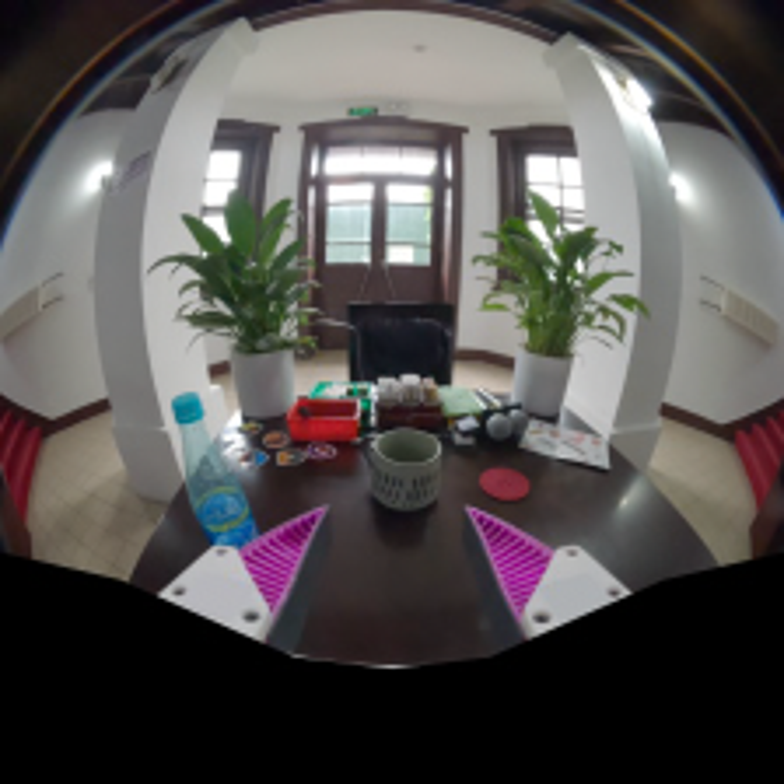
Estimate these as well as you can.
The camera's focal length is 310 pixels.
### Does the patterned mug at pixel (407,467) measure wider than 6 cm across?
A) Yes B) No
A

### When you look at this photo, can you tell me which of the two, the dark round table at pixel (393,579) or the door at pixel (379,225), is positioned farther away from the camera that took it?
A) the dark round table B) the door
B

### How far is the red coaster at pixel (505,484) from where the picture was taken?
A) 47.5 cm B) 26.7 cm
A

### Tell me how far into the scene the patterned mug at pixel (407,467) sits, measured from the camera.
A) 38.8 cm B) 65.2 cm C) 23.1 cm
A

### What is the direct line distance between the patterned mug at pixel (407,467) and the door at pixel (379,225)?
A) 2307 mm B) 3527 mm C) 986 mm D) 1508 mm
B

